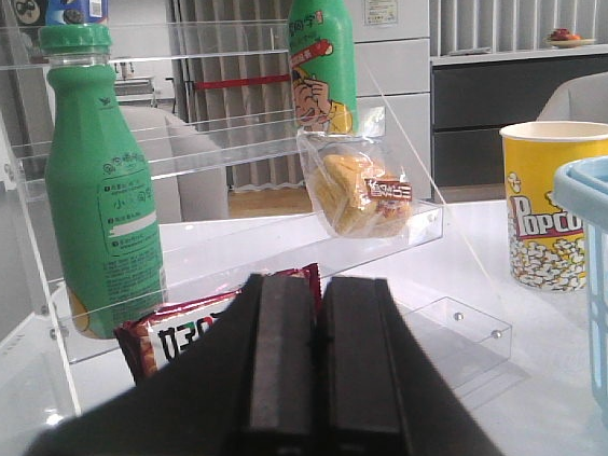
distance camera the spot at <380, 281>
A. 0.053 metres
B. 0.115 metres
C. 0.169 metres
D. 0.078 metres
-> B
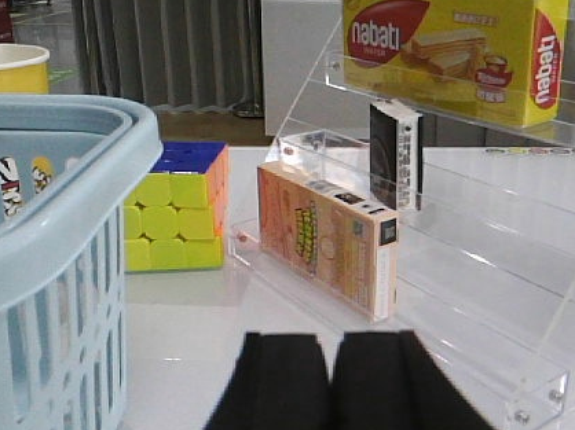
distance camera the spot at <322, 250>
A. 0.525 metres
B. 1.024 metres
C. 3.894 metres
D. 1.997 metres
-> A
